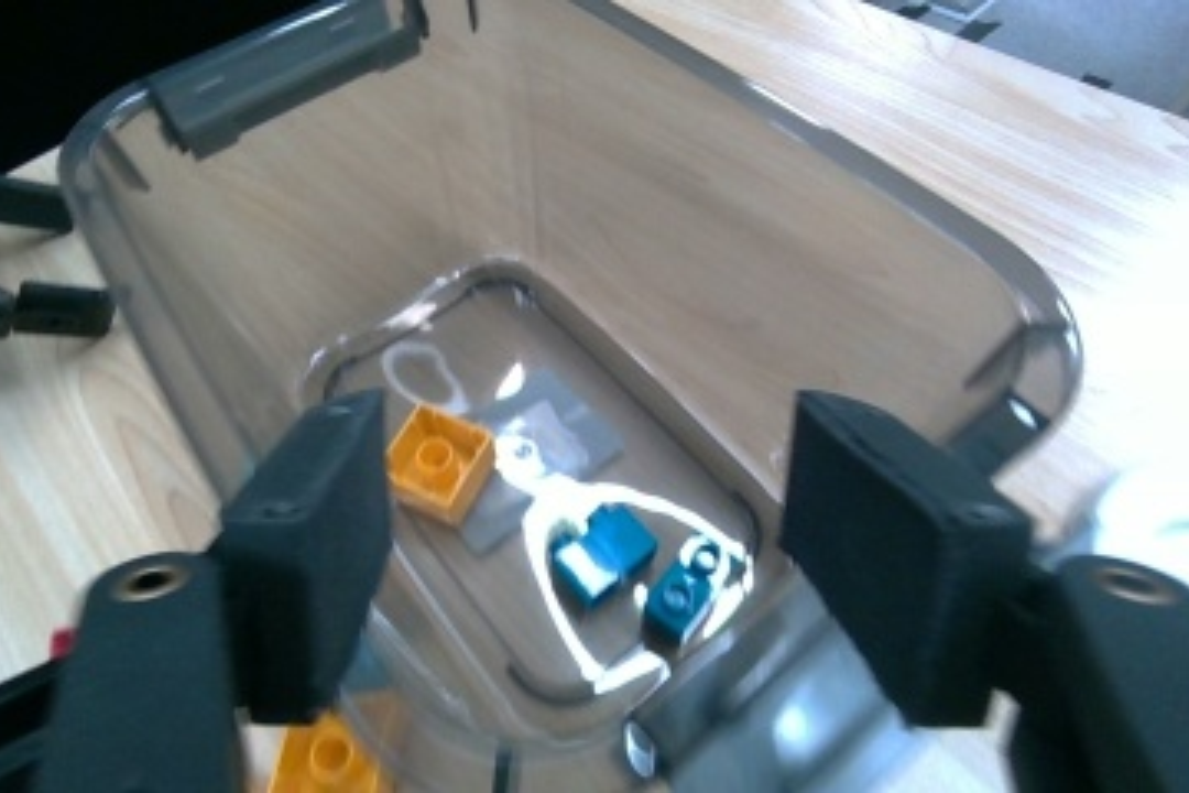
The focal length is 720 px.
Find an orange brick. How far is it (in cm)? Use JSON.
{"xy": [437, 460], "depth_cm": 26.2}
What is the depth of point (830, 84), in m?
0.389
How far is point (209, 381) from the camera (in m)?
0.153
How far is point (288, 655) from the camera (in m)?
0.072
